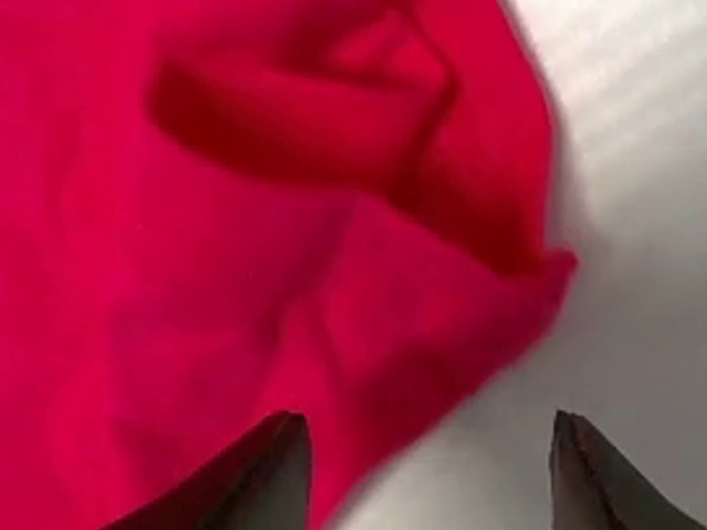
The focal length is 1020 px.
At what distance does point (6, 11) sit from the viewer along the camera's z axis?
0.561ft

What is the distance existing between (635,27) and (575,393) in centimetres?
5.9

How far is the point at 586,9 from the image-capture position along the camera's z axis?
0.461 feet

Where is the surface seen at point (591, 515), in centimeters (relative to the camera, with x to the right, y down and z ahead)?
(2.5, 2.6, 10.4)

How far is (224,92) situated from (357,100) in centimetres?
1.9

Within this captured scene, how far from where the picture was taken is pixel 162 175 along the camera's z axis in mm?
151

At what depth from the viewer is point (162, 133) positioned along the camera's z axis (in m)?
0.151

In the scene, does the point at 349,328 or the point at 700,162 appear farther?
the point at 349,328

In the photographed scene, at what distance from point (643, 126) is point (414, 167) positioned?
0.111 ft

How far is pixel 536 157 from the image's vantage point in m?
0.147

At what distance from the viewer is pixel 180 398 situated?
16.9 cm

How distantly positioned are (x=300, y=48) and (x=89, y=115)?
4.1cm

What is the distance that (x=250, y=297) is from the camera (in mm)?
159

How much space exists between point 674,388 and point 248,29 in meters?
0.085

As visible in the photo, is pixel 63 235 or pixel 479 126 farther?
pixel 63 235

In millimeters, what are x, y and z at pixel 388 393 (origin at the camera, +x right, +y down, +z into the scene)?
(6, 21, 168)

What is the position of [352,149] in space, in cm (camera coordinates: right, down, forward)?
(0.0, -1.7, 15.1)

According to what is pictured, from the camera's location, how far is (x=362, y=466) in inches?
6.95

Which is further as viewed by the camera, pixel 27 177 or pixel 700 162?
pixel 27 177

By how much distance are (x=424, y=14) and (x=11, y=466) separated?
0.405 feet

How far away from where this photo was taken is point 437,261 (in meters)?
0.150
